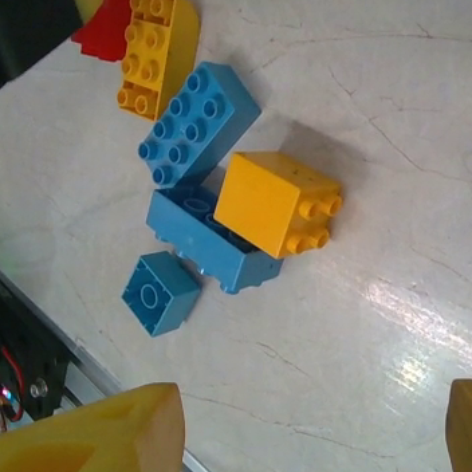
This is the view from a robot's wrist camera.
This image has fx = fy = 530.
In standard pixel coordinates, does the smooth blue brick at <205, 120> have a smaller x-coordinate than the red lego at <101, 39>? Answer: No
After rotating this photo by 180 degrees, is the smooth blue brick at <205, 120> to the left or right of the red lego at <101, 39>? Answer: Left
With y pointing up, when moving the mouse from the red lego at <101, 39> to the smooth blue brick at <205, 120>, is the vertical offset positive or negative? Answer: Negative
